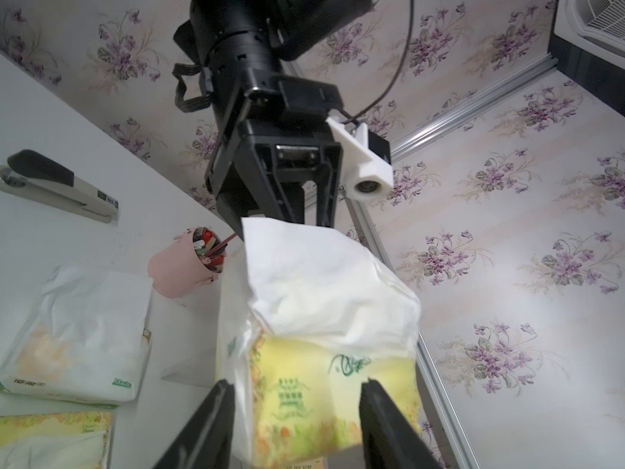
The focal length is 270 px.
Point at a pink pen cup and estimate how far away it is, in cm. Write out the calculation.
Location: (181, 264)
Endpoints: (177, 236), (209, 283)
Apparent size = √((209 - 177)² + (283 - 236)²) = 57 px
Real size ≈ 10.1 cm
Distance = focal length · real size / apparent size = 270 · 10.1 / 57 = 47.8 cm
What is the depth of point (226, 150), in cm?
18.1
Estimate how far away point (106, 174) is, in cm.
52.1
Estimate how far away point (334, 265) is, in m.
0.135
